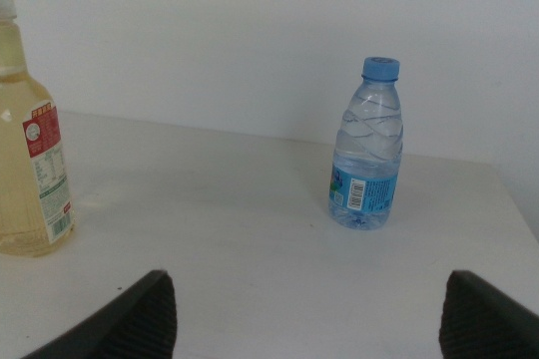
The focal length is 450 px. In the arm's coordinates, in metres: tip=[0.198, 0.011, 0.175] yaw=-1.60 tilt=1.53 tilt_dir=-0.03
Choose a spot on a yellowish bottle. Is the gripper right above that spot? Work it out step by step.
Yellowish bottle: at (14, 150)
Spot straight below the gripper: below the image
Error right in the image ≈ -0.207 m
Error up in the image ≈ 0.219 m
Image right, in the arm's axes = (cos(yaw), sin(yaw)) = (cos(-1.60), sin(-1.60)) = (-0.029, -1.000)
Image up, in the arm's axes = (-sin(yaw), cos(yaw)) = (1.000, -0.029)
Move = error right * image right + error up * image up = -0.207 * (-0.029, -1.000) + 0.219 * (1.000, -0.029) = (0.225, 0.201) m
Goal = tip + move = (0.198, 0.011) + (0.225, 0.201) = (0.423, 0.212) m
Distance to move = sqrt(0.225^2 + 0.201^2) = 0.302 m
Lined up (within 0.02 m)? 0.302 >= 0.02, so no
